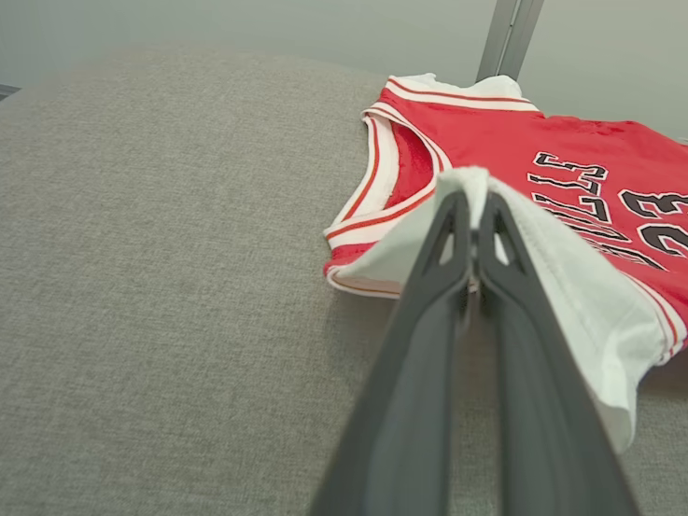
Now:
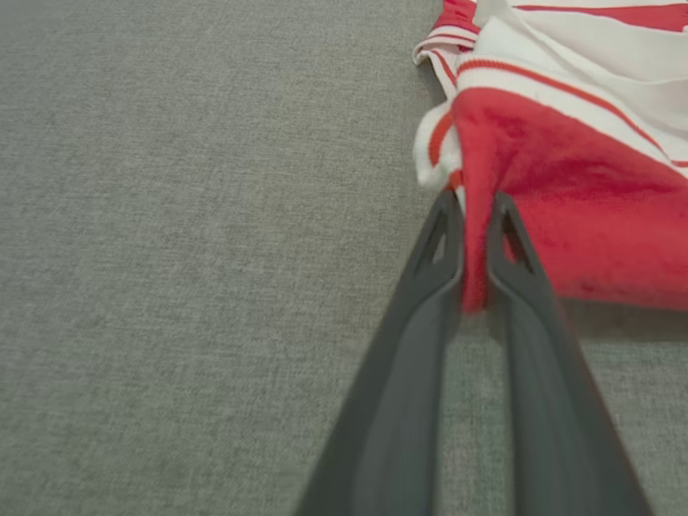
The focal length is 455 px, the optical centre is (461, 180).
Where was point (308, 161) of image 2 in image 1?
[280, 165]
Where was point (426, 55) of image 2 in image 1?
[365, 120]
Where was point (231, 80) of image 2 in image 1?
[235, 123]
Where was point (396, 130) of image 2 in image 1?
[336, 155]
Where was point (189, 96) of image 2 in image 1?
[207, 128]
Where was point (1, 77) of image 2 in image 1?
[79, 107]
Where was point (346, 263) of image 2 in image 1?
[298, 212]
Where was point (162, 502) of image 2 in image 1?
[181, 301]
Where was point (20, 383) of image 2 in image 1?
[99, 246]
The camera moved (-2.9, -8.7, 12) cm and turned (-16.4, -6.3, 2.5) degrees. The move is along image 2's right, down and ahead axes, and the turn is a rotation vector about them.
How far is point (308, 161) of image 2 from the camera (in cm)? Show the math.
Same point in image 1: (280, 165)
Lens distortion: small
Corrected for the turn = (280, 165) rotated by (16.4, 6.3, -2.5) degrees = (325, 40)
Shift in y = 40 − 161 = -121 px
Pixels from centre = 40 − 180 = -140 px
Depth = (focal length × move down − pixels from centre × move ahead) / shift = (455 × (-8.7) − (-140) × 12) / (-121) = (-3958.5 − (-1680)) / (-121) = -2278.5 / (-121) = 18.8 cm
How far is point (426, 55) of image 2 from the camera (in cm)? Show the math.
Same point in image 1: (365, 120)
Lens distortion: small
Corrected for the turn = (365, 120) rotated by (16.4, 6.3, -2.5) degrees = (405, -16)
Shift in y = -16 − 55 = -71 px
Pixels from centre = -16 − 180 = -196 px
Depth = (focal length × move down − pixels from centre × move ahead) / shift = (455 × (-8.7) − (-196) × 12) / (-71) = (-3958.5 − (-2352)) / (-71) = -1606.5 / (-71) = 22.6 cm
